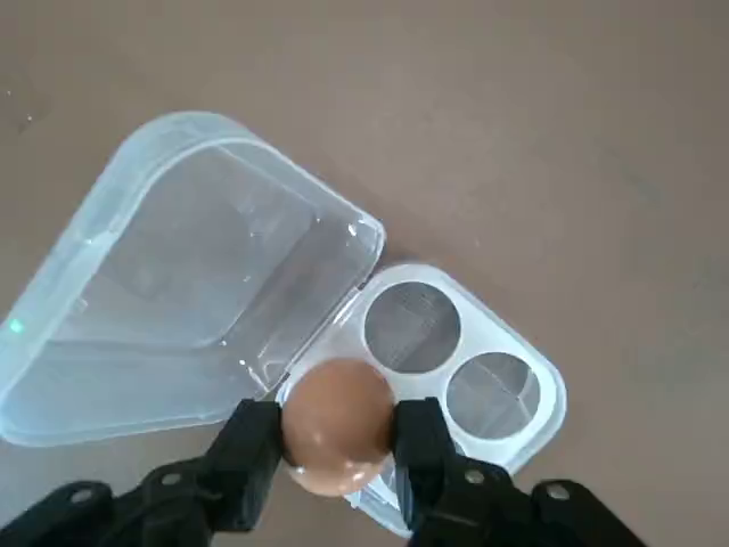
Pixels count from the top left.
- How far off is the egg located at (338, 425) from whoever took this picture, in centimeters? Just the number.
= 12.9
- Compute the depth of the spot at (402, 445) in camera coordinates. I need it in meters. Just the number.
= 0.114
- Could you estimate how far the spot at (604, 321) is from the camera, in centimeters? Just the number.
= 21.3
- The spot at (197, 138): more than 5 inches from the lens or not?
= no
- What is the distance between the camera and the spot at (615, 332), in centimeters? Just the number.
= 21.4
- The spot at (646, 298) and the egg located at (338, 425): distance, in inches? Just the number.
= 6.6
